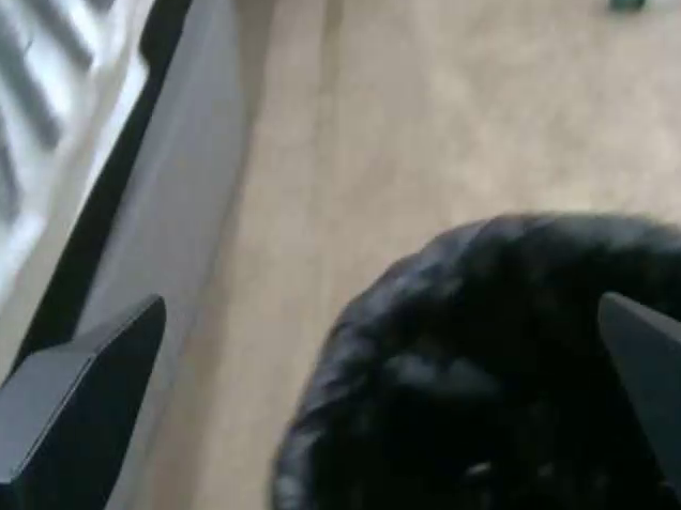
<question>Please determine how far apart the spot at (417, 356) and the spot at (564, 260) are. Use inches. No need to be exact. Leave out the unit.</question>
<answer>3</answer>
<question>Would you say the spot at (19, 303) is behind the spot at (574, 31), depth-wise, from the camera's view? Return a boolean.</question>
<answer>false</answer>
<question>Let me know the depth of the spot at (215, 45). Use inches. No need to be exact. Leave out the unit.</question>
<answer>32</answer>
<question>what is distance of the spot at (572, 269) to the camera
Use inches. No need to be exact. Leave out the unit.</question>
<answer>11</answer>
<question>How far is the spot at (417, 356) from me, looking through this camera? Use inches. No need to be exact. Leave out the unit.</question>
<answer>12</answer>
<question>Is distance camera to the spot at (564, 260) smaller than 5 inches? Return a boolean.</question>
<answer>false</answer>
